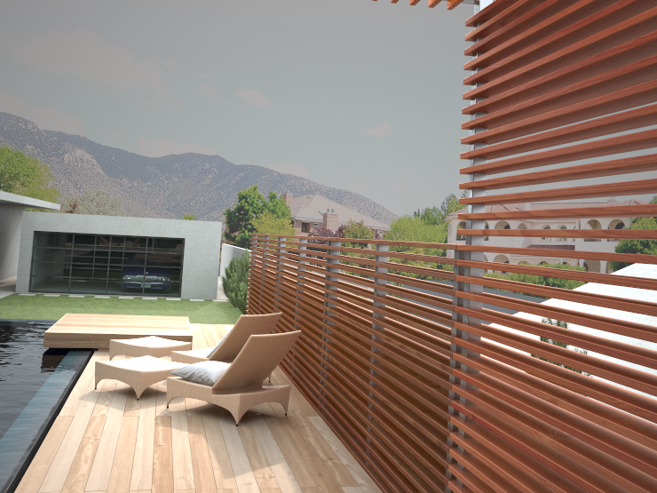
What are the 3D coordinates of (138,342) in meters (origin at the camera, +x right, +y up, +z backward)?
(-2.44, -1.21, -10.33)

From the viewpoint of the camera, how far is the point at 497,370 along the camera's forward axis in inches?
153

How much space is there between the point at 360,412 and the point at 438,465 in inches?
68.2

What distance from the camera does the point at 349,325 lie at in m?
7.12

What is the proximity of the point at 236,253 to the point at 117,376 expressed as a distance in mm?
25197

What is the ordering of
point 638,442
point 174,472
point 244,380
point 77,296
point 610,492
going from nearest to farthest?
point 638,442 → point 610,492 → point 174,472 → point 244,380 → point 77,296

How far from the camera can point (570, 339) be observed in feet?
10.4

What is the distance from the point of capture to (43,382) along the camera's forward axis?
889 cm

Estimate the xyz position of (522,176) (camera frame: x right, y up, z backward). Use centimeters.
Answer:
(90, 33, -362)

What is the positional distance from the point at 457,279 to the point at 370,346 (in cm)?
217

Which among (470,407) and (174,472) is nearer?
(470,407)

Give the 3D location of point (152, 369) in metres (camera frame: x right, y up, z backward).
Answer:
(-1.82, -1.26, -8.36)

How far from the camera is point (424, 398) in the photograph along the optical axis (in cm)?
490

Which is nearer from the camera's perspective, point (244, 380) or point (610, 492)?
point (610, 492)

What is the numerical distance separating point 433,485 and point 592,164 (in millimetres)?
2379

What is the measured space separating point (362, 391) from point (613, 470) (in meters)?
3.61

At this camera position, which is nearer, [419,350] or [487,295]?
[487,295]

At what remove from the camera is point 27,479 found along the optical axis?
5587mm

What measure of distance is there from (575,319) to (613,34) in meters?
1.12

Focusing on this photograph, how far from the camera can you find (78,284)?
2788 cm

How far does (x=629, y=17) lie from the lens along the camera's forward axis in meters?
2.94

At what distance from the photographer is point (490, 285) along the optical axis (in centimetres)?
394

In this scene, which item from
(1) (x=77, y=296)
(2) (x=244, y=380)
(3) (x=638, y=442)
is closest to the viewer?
(3) (x=638, y=442)
